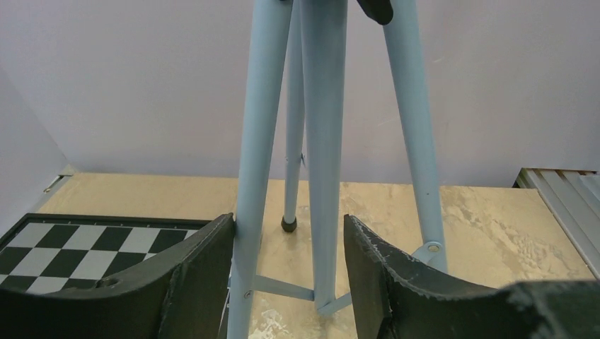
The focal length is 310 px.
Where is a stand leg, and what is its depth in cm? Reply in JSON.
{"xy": [400, 31], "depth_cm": 10.7}
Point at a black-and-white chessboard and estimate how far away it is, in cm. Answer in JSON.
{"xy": [63, 251], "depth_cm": 34.9}
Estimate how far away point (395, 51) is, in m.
0.112
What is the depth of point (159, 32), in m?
0.366
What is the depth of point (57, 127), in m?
0.472
